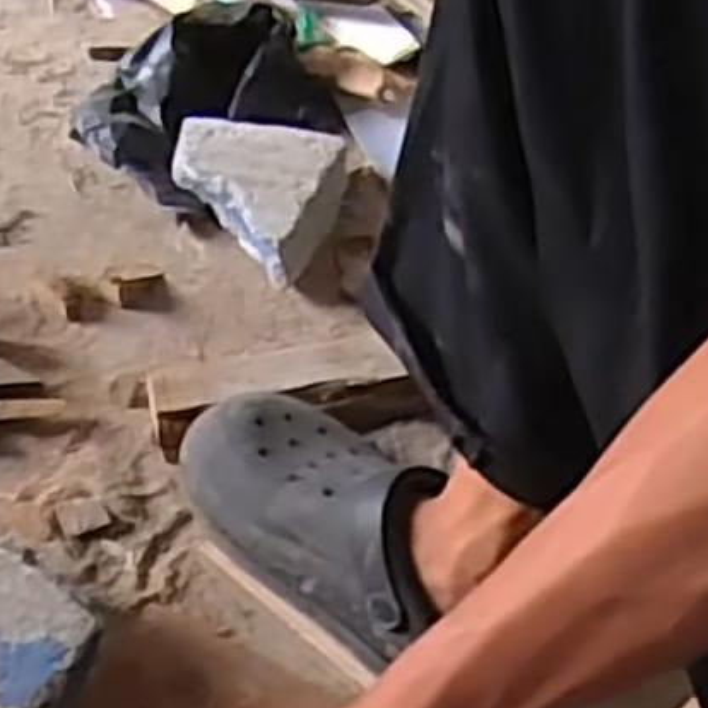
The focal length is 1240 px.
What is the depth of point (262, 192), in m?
0.94
